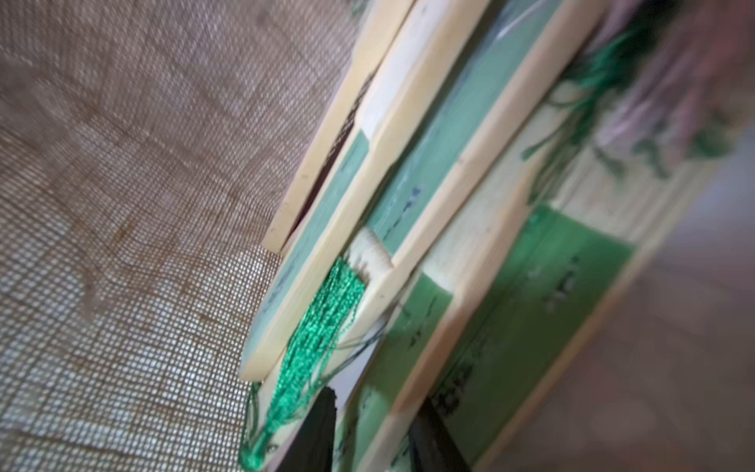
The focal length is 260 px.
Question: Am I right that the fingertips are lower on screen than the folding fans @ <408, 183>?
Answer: Yes.

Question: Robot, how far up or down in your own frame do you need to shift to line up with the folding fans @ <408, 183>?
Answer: Nudge it 0.066 m up.

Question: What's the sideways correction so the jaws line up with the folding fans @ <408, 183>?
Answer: About 0.012 m to the right, I think.

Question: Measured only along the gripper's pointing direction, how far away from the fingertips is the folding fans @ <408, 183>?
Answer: Something like 0.023 m.

